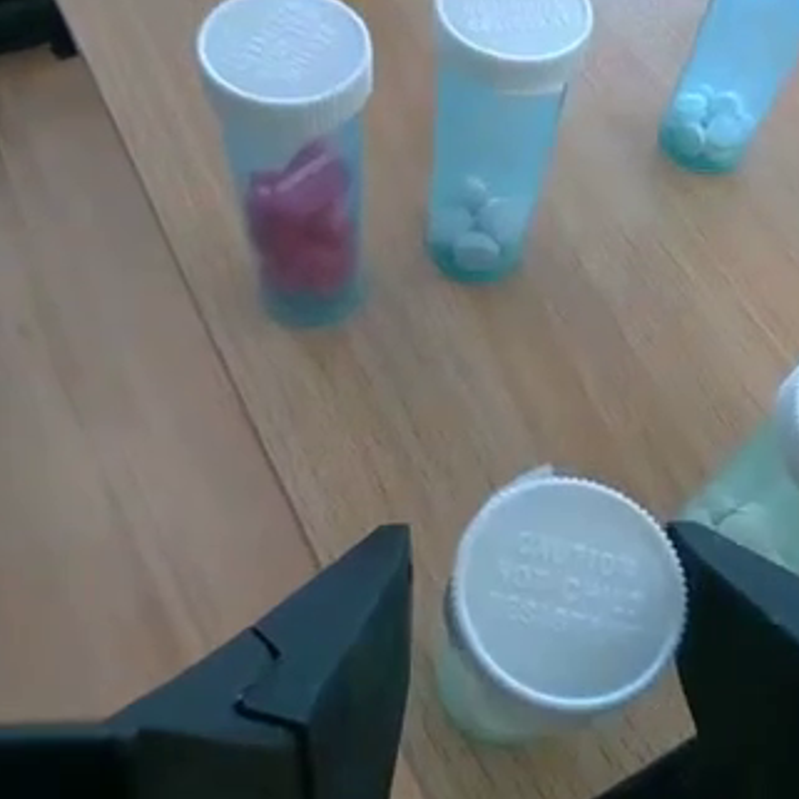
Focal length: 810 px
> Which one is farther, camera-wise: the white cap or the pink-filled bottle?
the pink-filled bottle
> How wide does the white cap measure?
1.0 inches
